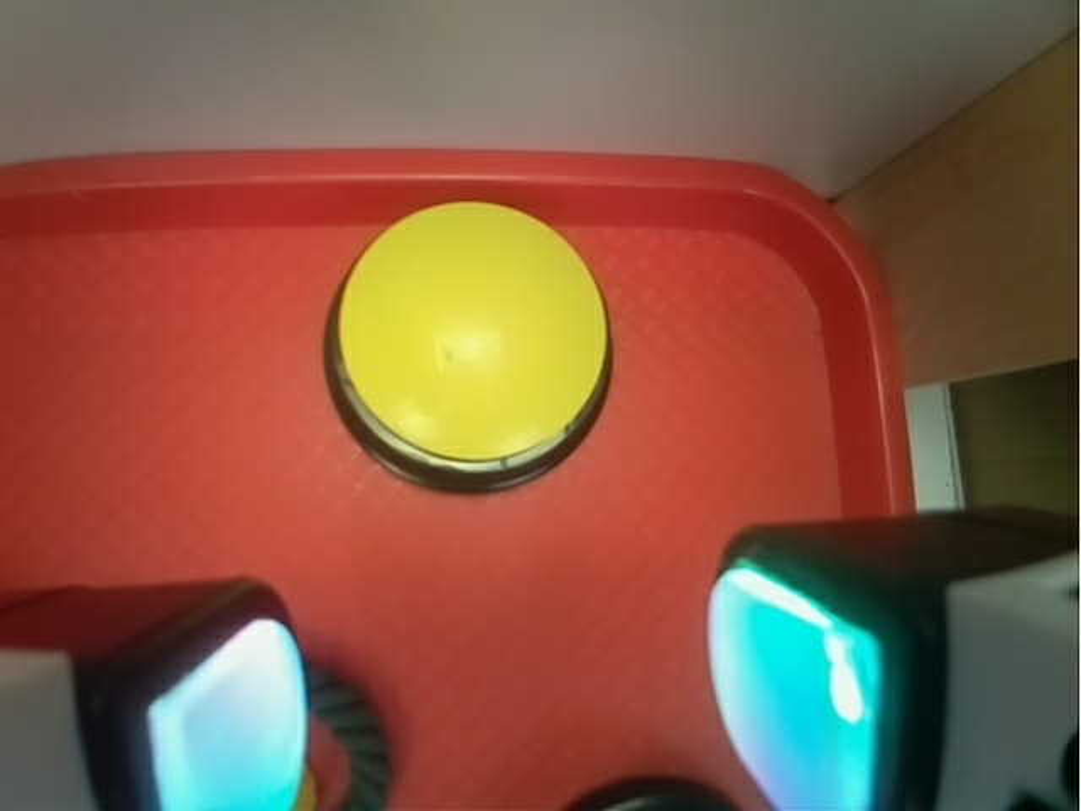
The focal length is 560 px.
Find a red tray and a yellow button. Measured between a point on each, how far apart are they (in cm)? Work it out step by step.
Red tray: pixel (169, 475), depth ≈ 16.4 cm
Yellow button: pixel (468, 333), depth ≈ 14.1 cm
Gap across the image ≈ 10.0 cm
Depth gap = 16.4 − 14.1 = 2.3 cm
Total distance = √(gap across the image² + depth gap²) = √(10.0² + 2.3²) = 10.3 cm
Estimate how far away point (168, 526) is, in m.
0.162
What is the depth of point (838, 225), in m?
0.187
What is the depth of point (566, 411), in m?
0.145
